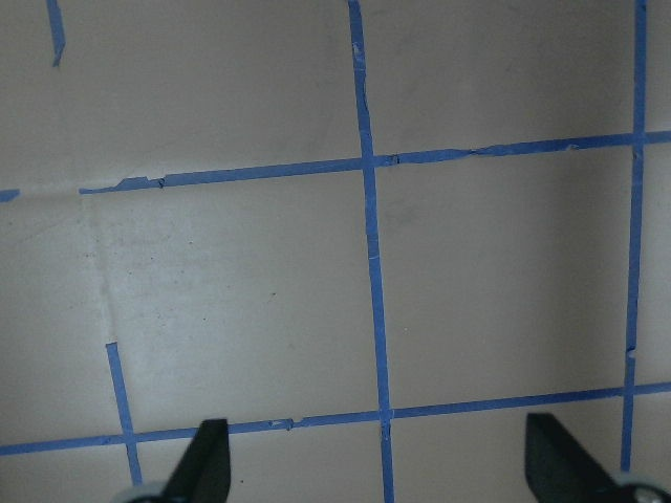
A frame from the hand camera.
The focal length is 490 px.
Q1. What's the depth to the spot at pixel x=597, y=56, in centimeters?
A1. 41.2

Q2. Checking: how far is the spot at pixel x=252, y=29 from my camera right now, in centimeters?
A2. 40.1

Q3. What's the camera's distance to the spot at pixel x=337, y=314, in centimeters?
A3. 45.1

